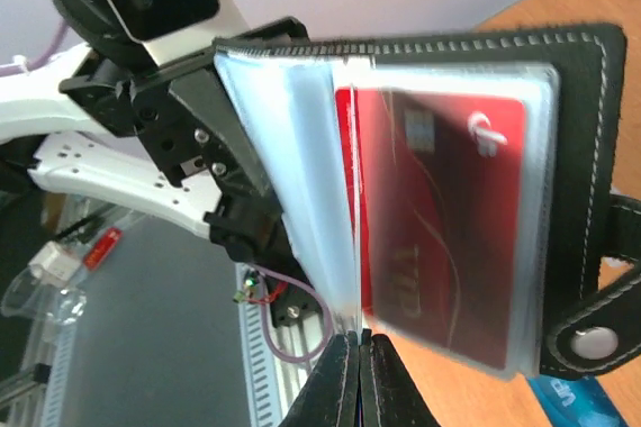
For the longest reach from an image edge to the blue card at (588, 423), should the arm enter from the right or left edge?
Left.
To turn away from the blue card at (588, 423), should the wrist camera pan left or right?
Left.
